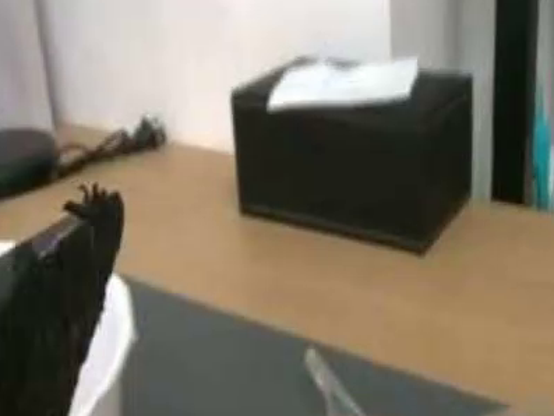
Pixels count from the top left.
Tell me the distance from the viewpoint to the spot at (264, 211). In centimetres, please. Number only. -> 67.7
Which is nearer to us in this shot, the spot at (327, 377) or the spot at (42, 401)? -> spot at (42, 401)
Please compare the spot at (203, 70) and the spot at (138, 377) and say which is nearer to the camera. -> spot at (138, 377)
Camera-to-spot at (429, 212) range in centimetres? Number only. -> 59.0
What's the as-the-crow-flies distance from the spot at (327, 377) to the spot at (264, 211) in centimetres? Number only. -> 25.3
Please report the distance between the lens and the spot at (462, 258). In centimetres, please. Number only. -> 57.2
